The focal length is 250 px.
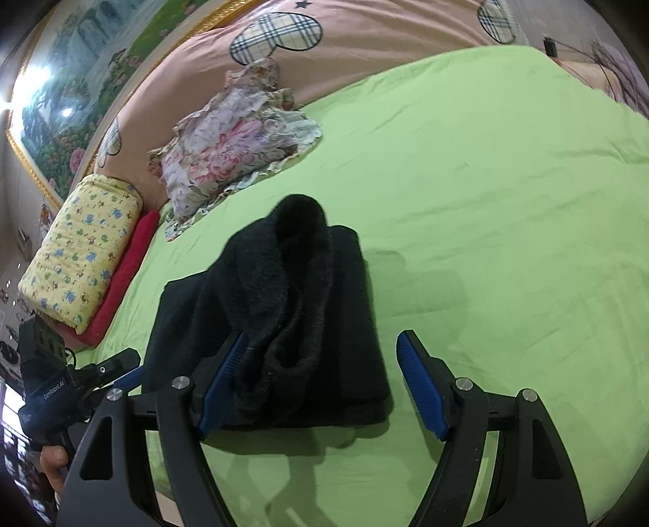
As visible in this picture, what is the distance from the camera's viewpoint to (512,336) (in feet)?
0.338

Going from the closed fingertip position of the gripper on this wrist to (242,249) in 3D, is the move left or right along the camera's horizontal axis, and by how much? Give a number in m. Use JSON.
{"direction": "left", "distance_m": 0.046}

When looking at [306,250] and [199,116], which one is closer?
[306,250]

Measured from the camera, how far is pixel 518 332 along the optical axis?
10.2 cm

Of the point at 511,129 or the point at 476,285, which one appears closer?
the point at 476,285

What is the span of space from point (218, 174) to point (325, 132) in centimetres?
24.0

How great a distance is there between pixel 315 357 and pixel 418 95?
44.8 cm

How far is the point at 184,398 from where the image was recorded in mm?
63

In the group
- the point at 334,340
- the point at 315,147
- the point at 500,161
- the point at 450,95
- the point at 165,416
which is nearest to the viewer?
the point at 165,416

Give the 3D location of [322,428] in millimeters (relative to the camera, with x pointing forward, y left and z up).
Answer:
(130, 0, -99)

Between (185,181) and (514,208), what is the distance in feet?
2.008

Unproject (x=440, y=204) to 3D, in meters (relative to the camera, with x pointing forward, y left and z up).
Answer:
(0.192, -0.101, 0.054)

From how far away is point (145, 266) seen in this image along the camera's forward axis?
562mm

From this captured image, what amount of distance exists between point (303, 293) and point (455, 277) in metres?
0.098

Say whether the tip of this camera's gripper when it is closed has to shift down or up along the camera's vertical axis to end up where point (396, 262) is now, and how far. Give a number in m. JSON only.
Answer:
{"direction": "up", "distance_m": 0.040}

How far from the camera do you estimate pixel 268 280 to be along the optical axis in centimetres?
12.4

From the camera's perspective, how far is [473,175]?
0.190 meters

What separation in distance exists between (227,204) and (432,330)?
45.6 cm

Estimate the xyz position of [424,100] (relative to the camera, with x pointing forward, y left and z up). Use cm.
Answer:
(32.0, -16.9, 27.5)

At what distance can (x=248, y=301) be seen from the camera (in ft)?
0.410

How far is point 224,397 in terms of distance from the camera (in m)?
0.079

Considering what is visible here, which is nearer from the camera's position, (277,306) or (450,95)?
(277,306)

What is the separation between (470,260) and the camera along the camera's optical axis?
14.6cm

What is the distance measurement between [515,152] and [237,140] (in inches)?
18.88

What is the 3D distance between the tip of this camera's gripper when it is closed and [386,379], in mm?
41

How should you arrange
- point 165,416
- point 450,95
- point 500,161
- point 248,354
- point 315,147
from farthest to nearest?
point 315,147 → point 450,95 → point 500,161 → point 248,354 → point 165,416

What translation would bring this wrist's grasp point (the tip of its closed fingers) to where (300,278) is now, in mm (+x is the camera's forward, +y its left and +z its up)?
(2, 12, 30)
